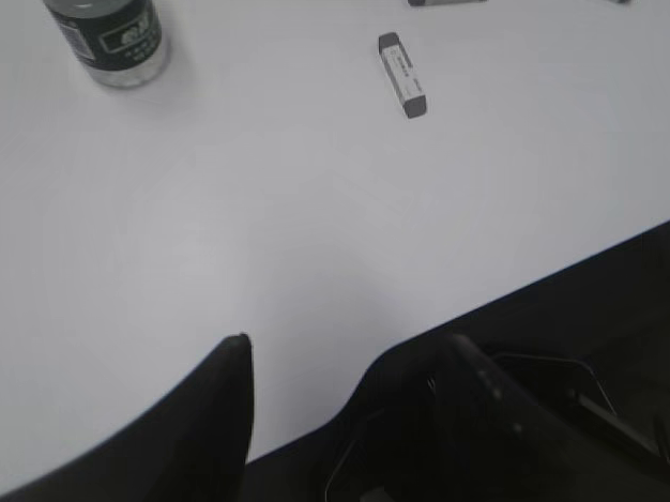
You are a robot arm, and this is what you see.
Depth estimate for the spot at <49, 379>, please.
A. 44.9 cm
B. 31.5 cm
B
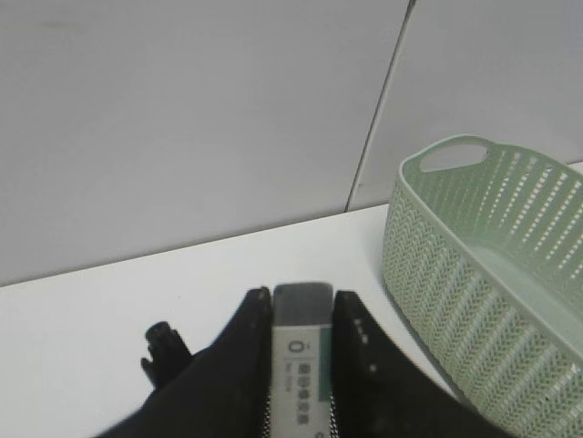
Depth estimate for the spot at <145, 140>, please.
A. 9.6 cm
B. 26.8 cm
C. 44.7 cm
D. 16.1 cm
B
